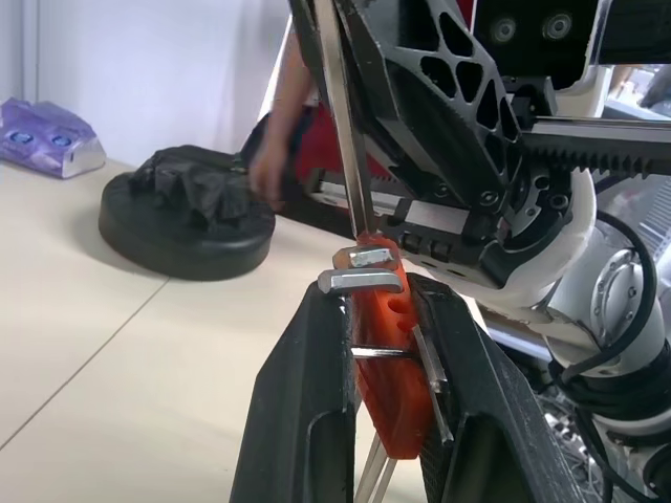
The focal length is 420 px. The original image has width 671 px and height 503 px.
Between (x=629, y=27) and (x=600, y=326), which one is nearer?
(x=629, y=27)

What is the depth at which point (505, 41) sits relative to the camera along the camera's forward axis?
121 millimetres

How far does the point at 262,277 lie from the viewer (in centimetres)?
49.2

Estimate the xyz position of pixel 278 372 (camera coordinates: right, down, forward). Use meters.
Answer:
(-0.009, 0.019, 0.066)

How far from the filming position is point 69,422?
26.0 centimetres

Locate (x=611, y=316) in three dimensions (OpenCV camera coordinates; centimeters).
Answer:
(13.3, 3.0, 19.7)

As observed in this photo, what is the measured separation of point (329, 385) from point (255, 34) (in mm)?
999

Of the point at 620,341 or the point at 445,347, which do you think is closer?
the point at 445,347

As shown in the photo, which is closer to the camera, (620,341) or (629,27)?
(629,27)

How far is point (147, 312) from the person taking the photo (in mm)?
373

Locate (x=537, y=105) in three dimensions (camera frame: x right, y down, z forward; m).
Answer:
(0.056, -0.042, 0.114)

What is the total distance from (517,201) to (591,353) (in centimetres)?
14.6

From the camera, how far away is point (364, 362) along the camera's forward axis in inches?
3.15

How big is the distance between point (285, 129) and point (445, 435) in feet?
2.406

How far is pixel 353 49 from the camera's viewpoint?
76 mm

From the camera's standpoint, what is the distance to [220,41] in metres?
0.888

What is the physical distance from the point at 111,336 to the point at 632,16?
0.372 m

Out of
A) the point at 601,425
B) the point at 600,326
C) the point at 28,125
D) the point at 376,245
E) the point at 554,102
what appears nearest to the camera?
the point at 376,245

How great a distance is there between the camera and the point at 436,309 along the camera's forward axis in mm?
78

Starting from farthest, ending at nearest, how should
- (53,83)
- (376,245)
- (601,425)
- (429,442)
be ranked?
(53,83)
(601,425)
(376,245)
(429,442)

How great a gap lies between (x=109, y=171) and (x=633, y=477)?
675 mm

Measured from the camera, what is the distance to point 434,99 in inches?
3.03

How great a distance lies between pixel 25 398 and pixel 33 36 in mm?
815
